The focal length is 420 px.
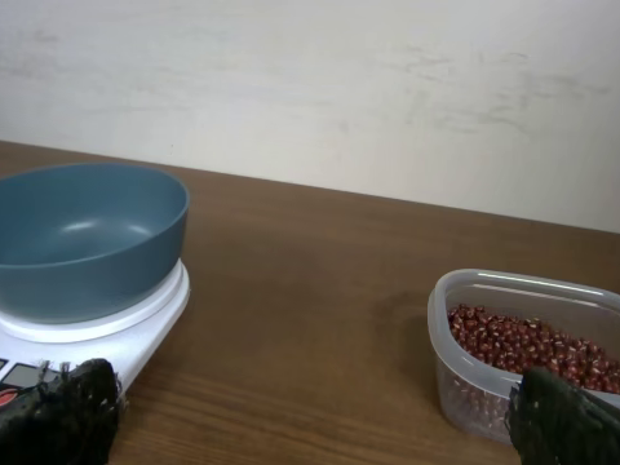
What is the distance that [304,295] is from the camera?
40.5 centimetres

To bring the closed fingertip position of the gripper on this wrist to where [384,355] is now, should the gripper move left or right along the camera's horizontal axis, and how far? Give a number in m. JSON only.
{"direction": "right", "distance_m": 0.059}

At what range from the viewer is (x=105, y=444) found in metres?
0.092

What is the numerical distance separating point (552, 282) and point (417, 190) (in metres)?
0.308

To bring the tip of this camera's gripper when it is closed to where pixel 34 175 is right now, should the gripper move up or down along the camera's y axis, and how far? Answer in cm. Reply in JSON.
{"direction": "up", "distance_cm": 8.4}

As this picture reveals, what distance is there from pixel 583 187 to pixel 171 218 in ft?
1.739

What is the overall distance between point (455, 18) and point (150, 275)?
45.4 cm

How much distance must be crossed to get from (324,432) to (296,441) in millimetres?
20

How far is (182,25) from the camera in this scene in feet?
1.874

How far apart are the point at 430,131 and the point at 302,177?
0.197 m

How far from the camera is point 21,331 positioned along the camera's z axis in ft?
0.965

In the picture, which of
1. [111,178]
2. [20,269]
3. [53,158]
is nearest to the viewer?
[20,269]

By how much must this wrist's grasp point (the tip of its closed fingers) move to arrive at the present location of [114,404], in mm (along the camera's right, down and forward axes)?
(-47, 5, 1)

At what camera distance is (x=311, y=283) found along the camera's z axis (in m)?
0.423

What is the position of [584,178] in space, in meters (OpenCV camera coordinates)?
(0.370, -0.072, 0.551)

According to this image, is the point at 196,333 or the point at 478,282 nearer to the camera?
the point at 478,282

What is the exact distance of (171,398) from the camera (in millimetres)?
294

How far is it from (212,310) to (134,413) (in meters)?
0.113

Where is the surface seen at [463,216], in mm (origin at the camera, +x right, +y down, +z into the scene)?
(217, -23, 587)

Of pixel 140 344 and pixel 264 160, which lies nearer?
pixel 140 344

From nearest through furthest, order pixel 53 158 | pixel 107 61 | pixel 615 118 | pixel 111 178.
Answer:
pixel 111 178
pixel 615 118
pixel 107 61
pixel 53 158

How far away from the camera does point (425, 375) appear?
32.8cm

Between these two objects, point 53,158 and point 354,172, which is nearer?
point 354,172

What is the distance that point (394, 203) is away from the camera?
0.606 meters

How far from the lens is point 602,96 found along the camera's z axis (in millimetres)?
502

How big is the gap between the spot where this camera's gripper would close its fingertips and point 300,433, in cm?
20.7

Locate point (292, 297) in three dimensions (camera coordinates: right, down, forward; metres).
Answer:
(-0.016, 0.062, 0.402)
